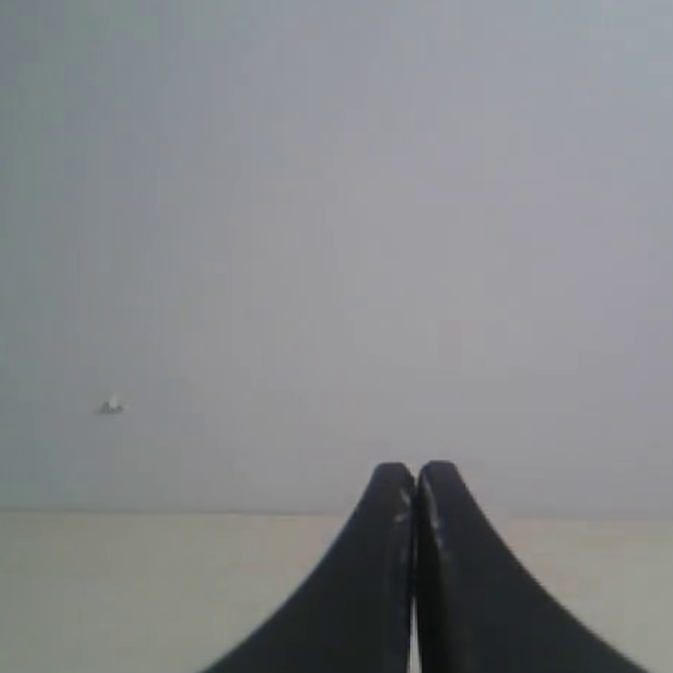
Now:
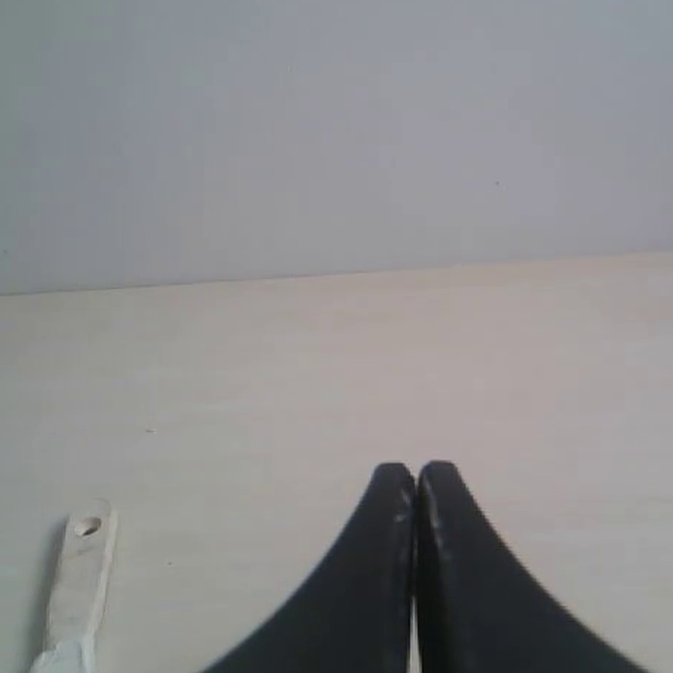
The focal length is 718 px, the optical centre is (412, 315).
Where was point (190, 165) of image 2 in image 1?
[372, 414]
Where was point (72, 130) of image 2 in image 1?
[277, 383]
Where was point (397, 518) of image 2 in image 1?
on the gripper
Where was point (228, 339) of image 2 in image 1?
hidden
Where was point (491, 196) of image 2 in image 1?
[652, 457]
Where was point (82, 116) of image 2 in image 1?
[287, 372]
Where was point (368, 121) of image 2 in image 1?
[534, 386]
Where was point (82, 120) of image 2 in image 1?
[287, 375]
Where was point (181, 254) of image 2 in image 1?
[356, 488]
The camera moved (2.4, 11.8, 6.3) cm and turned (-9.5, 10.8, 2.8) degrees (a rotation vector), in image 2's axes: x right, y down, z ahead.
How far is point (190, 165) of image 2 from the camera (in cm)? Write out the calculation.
Match in image 1: (372, 414)
Lens distortion: small
Without the rotation = (372, 414) rotated by (9.5, -10.8, -2.8) degrees = (236, 300)
Parallax in y = 300 - 165 = 135 px
Pixels from centre = 300 - 315 = -15 px
Depth = (focal length × move down - pixels from centre × move ahead) / parallax = (718 × 11.8 - (-15) × 6.3) / 135 = (8472.4 - (-94.5)) / 135 = 8566.9 / 135 = 63.5 cm
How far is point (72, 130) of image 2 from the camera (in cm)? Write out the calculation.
Match in image 1: (277, 383)
Lens distortion: small
Without the rotation = (277, 383) rotated by (9.5, -10.8, -2.8) degrees = (131, 274)
Parallax in y = 274 - 130 = 144 px
Pixels from centre = 274 - 315 = -41 px
Depth = (focal length × move down - pixels from centre × move ahead) / parallax = (718 × 11.8 - (-41) × 6.3) / 144 = (8472.4 - (-258.3)) / 144 = 8730.7 / 144 = 60.6 cm
